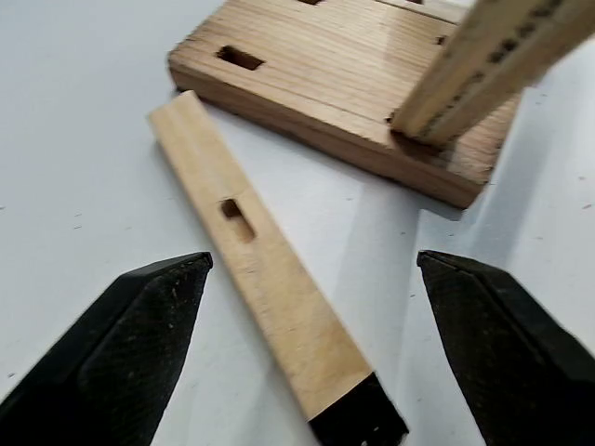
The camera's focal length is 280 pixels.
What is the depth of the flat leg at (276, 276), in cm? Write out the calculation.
Physical span: about 3.2 cm
Opposite edges: (242, 296), (300, 263)
Apparent span = sqrt((300 - 242)^2 + (296 - 263)^2) = 67 px
Depth = focal length * physical span / apparent span = 280 * 3.2 / 67 = 13.4 cm
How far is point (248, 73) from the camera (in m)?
0.18
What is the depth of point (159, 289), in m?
0.07
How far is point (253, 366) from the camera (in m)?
0.14
